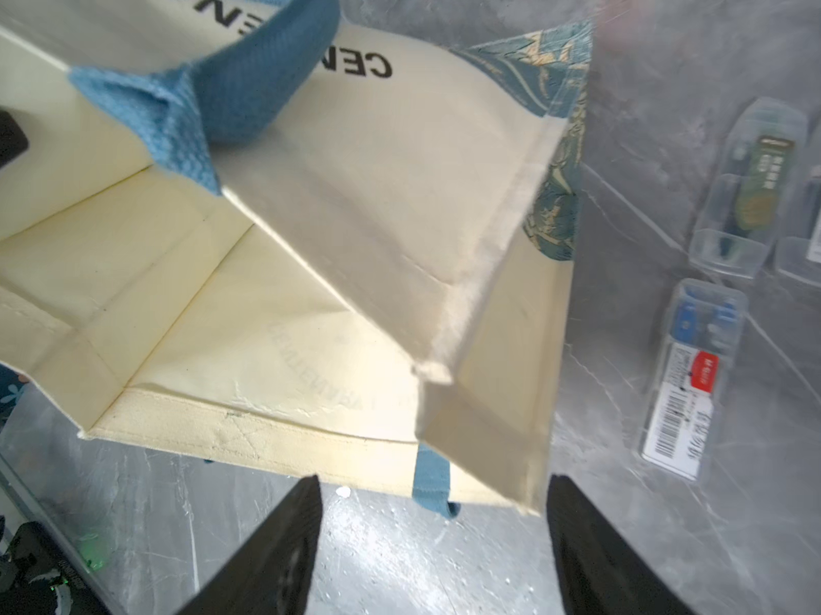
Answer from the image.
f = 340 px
> How far in the gripper's pointing direction does the blue strap located at (215, 99) lie beyond the fingertips?
34mm
> TCP to the canvas bag located at (136, 265), side/vertical/depth components?
left by 190mm, up by 5mm and forward by 149mm
> Shift needed to aim at the blue strap located at (215, 99), excluding any forward motion?
left by 52mm and up by 91mm
